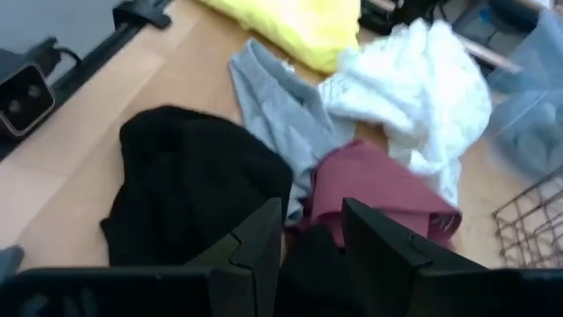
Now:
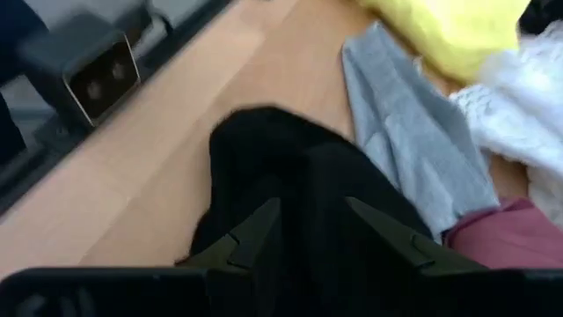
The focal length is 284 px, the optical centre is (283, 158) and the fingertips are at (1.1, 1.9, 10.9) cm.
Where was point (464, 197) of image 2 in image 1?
[319, 145]
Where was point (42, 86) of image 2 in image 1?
out of view
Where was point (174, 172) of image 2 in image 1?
[92, 166]
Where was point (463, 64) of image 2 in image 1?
[324, 61]
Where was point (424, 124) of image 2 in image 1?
[287, 102]
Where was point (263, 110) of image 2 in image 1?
[161, 109]
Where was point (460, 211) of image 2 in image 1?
[316, 155]
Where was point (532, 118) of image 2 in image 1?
[372, 90]
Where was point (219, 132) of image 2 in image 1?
[126, 128]
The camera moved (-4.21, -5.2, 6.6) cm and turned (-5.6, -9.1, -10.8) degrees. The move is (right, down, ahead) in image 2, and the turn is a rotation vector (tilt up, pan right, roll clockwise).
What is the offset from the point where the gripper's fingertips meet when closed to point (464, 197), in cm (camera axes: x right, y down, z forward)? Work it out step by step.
In image 1: (319, 145)
Lens distortion: small
Corrected for the turn = (319, 145) rotated by (5.6, 9.1, 10.8) degrees = (371, 128)
Disparity in x = 371 − 464 = -93 px
Pixels from centre = 371 − 283 = 88 px
Depth = (focal length × move right − pixels from centre × move ahead) ÷ disparity = (284 × (-4.21) − 88 × 6.6) ÷ (-93) = (-1195.64 − 580.8) ÷ (-93) = -1776.44 ÷ (-93) = 19.1 cm
Right of the camera ≈ 12.4 cm
Down from the camera ≈ 2.6 cm
From the fingertips = (right, down, depth) − fingertips = (12.4, 2.6, 19.1) − (1.1, 1.9, 10.9) = (11.3, 0.7, 8.2) cm
Would closing now pinch that exact spot? no
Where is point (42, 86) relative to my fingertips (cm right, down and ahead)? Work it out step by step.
In image 1: out of view, so can't triangulate
Estimated depth ≈ 14.0 cm
Right of the camera ≈ -12.1 cm
Down from the camera ≈ -3.6 cm
From the fingertips = (right, down, depth) − fingertips = (-12.1, -3.6, 14.0) − (1.1, 1.9, 10.9) = (-13.2, -5.5, 3.1) cm
Would closing now pinch that exact spot? no
